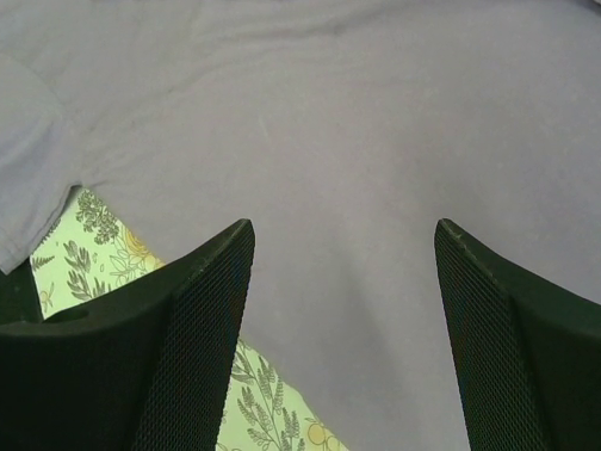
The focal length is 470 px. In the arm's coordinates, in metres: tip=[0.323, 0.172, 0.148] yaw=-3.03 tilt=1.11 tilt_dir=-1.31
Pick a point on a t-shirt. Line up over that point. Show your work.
T-shirt: pixel (416, 81)
Where the gripper would land: (410, 249)
Gap right in the picture ~ 0.007 m
Gap up in the picture ~ 0.102 m
Picture right, in the arm's axes = (cos(yaw), sin(yaw)) = (cos(-3.03), sin(-3.03)) = (-0.994, -0.111)
Picture up, in the arm's axes = (-sin(yaw), cos(yaw)) = (0.111, -0.994)
Move = gap right * picture right + gap up * picture up = 0.007 * (-0.994, -0.111) + 0.102 * (0.111, -0.994) = (0.004, -0.102) m
Goal = tip + move = (0.323, 0.172) + (0.004, -0.102) = (0.327, 0.070) m
Distance to move = sqrt(0.004**2 + (-0.102)**2) = 0.102 m
Lined up to begin with (within 0.02 m)? 0.102 >= 0.02, so no
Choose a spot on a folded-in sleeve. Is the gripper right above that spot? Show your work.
Folded-in sleeve: pixel (22, 152)
Where the gripper would land: (410, 249)
Gap right in the picture ~ -0.321 m
Gap up in the picture ~ 0.083 m
Picture right, in the arm's axes = (cos(yaw), sin(yaw)) = (cos(-3.03), sin(-3.03)) = (-0.994, -0.111)
Picture up, in the arm's axes = (-sin(yaw), cos(yaw)) = (0.111, -0.994)
Move = gap right * picture right + gap up * picture up = -0.321 * (-0.994, -0.111) + 0.083 * (0.111, -0.994) = (0.328, -0.047) m
Goal = tip + move = (0.323, 0.172) + (0.328, -0.047) = (0.651, 0.125) m
Distance to move = sqrt(0.328**2 + (-0.047)**2) = 0.331 m
Lined up (within 0.02 m)? 0.331 >= 0.02, so no
